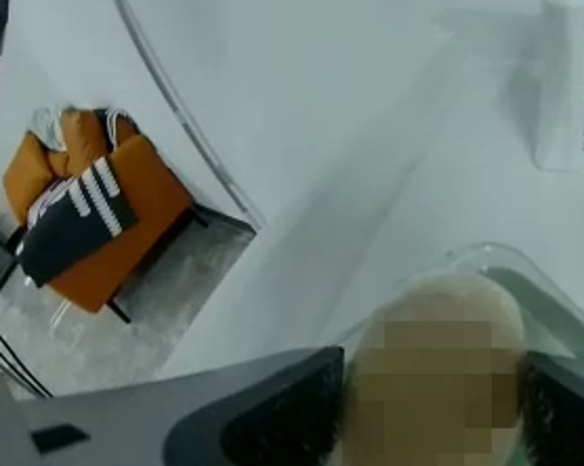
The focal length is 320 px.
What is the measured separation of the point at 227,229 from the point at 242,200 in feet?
3.183

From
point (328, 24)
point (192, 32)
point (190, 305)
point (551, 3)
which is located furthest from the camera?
point (190, 305)

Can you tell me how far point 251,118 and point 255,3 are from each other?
1.005 ft

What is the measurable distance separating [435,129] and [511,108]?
68 millimetres

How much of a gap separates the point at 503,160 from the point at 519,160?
0.012 metres

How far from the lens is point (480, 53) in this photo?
9.96 inches

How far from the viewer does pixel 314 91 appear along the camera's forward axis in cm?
53.6

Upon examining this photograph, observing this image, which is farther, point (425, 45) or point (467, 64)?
point (425, 45)

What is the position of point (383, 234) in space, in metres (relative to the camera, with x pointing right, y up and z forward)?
(0.053, -0.001, 0.185)

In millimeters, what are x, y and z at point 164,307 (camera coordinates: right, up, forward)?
(-835, -472, 2201)

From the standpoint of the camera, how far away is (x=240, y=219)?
1.847 meters

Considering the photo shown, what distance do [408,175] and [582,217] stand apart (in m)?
0.118

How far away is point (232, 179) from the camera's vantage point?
1.195m

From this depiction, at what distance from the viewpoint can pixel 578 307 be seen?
106mm

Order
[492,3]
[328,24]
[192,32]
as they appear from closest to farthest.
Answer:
1. [492,3]
2. [328,24]
3. [192,32]

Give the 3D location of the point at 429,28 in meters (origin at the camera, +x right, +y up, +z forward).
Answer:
(0.140, 0.242, 0.304)

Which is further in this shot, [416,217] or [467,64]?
[467,64]

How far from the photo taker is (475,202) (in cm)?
16.7

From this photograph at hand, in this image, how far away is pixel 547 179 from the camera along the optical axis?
14.9cm

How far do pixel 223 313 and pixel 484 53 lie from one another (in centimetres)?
32.3

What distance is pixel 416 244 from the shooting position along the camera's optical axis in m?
0.171

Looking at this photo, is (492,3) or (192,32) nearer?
(492,3)

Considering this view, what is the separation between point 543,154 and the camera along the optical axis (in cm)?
14.8
